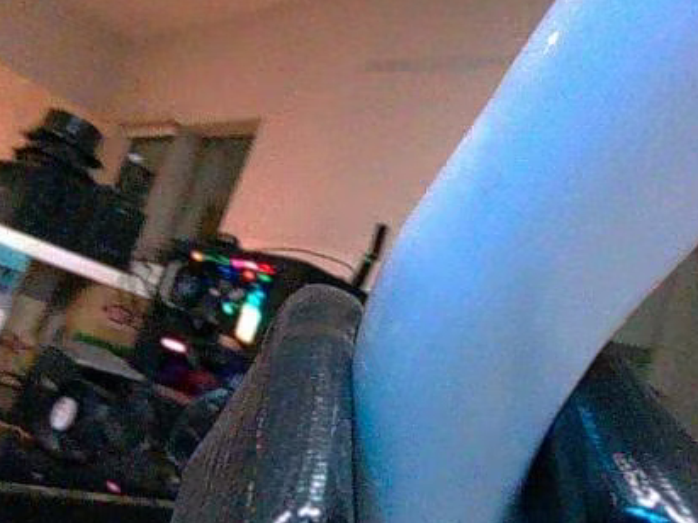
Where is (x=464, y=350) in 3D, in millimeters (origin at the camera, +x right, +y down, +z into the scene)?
(11, 9, 66)

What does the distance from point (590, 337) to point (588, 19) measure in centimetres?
2.9

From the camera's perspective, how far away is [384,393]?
70mm

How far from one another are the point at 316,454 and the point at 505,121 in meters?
0.035

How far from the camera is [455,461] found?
69 millimetres

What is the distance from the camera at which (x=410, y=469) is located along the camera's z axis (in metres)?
0.071

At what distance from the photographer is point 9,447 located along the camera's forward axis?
910mm

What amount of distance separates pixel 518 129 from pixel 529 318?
0.018 meters

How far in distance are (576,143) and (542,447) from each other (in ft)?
0.101

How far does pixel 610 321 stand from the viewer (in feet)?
0.209

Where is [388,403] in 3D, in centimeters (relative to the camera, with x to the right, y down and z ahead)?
(0.4, 1.5, 7.0)

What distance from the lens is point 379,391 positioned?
71 mm

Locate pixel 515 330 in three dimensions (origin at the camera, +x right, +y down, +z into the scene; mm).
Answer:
(16, 6, 64)

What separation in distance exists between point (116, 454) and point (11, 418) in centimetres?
16.8

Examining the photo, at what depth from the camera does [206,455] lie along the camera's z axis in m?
0.065

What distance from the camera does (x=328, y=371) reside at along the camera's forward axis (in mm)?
70

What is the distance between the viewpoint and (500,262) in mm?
63
